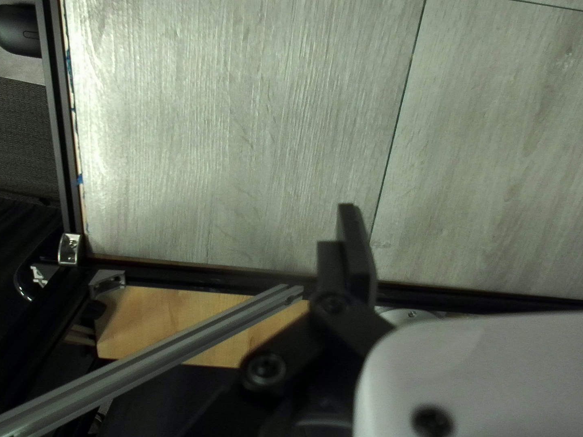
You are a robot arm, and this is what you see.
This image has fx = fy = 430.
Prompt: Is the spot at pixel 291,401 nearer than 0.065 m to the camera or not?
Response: no

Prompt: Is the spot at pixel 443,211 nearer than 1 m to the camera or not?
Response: yes

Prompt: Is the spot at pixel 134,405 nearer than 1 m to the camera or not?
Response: yes

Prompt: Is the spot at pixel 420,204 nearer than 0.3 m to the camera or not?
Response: no

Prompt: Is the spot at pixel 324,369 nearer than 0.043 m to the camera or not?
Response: no

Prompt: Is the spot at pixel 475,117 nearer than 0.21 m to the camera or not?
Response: no

